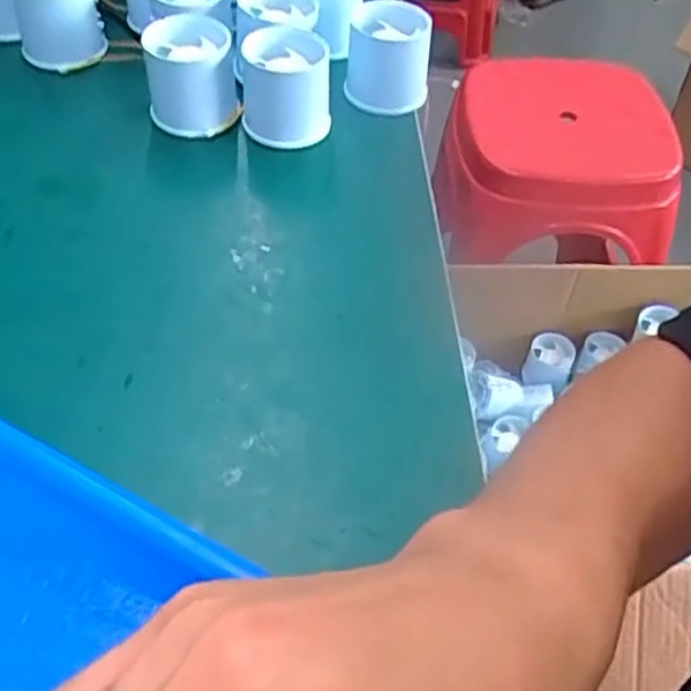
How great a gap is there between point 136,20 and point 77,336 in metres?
0.29

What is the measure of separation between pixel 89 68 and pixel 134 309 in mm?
221

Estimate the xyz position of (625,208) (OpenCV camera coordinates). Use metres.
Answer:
(0.331, -0.162, 0.934)

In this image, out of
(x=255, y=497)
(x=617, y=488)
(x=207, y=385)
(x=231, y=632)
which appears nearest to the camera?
(x=231, y=632)

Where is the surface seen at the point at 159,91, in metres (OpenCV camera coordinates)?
(-0.112, -0.154, 0.487)

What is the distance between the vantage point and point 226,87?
0.49m

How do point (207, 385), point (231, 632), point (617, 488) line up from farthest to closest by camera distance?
point (207, 385) > point (617, 488) > point (231, 632)

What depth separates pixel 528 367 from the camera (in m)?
0.94

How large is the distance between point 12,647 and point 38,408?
109 millimetres

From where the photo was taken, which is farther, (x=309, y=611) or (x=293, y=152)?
(x=293, y=152)

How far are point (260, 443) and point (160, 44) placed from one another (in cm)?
27.3

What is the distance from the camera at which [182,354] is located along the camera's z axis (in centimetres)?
38.8

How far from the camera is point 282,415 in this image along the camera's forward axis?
0.37 meters

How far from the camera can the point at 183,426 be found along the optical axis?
1.182ft

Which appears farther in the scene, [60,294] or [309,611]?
[60,294]

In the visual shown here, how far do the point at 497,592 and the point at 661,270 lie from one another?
0.74 m

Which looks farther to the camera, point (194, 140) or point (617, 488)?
point (194, 140)

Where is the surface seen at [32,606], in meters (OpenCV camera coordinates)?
(-0.113, 0.095, 0.295)

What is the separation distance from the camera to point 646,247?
3.311 feet

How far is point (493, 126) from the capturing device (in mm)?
989

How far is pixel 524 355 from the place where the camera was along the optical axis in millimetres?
963

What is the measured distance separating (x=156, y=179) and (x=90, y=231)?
0.06 meters

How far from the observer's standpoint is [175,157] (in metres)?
0.50
